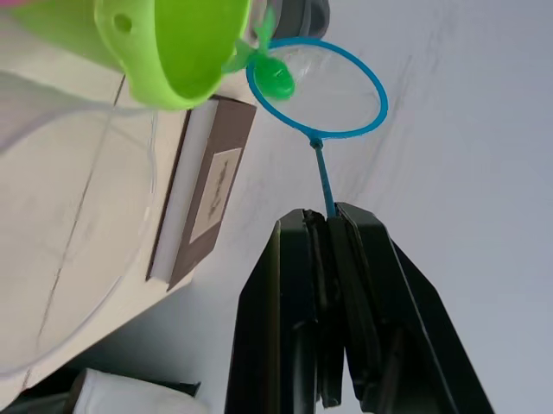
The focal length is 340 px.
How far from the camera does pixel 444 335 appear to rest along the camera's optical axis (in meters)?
0.06

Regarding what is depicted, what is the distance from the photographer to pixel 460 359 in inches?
2.33

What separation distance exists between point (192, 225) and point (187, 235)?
0.02m

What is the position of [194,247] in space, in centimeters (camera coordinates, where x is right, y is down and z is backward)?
(-12.9, 6.8, -53.3)

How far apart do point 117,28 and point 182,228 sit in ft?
1.20

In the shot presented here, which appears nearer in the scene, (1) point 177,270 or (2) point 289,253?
(2) point 289,253

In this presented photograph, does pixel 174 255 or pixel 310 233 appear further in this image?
pixel 174 255

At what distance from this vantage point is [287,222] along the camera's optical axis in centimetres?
8.2

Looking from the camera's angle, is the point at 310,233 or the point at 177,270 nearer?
the point at 310,233

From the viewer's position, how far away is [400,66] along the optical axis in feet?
1.87

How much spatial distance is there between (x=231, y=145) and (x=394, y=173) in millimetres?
294

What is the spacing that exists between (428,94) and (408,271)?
0.59 metres

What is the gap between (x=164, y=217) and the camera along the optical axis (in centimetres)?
42.5

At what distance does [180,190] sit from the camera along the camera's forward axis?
1.364ft

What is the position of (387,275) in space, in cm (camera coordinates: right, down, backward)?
(2.1, 1.3, -6.3)

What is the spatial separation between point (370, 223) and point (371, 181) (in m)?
0.55

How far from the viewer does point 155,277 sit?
1.563ft

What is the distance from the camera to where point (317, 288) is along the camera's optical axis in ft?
0.21

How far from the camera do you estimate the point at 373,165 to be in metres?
0.60

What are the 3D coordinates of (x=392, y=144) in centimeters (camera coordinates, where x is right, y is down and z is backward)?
(20.3, -10.6, -59.1)

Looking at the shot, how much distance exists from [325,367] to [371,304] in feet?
0.05
